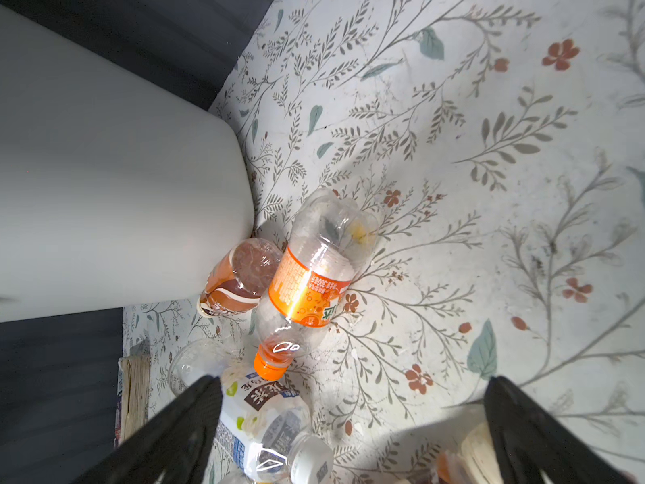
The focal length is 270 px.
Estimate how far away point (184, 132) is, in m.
0.293
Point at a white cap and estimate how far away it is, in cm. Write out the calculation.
Position in the image: (313, 459)
Edge pixels: (293, 459), (333, 459)
Size in pixels = 333 - 293 = 40 px
Physical size: about 2.9 cm
Distance = focal length * physical size / size in pixels = 270 * 2.9 / 40 = 19.6 cm
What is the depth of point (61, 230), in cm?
20.2
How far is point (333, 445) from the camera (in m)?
0.230
